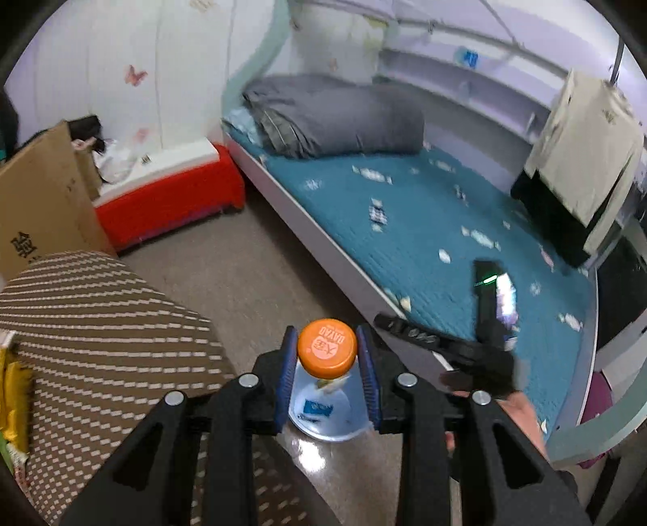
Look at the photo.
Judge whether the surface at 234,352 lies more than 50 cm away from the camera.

Yes

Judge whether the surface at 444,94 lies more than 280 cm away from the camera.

No

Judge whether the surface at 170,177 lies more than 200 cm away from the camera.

No

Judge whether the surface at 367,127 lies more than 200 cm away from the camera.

No

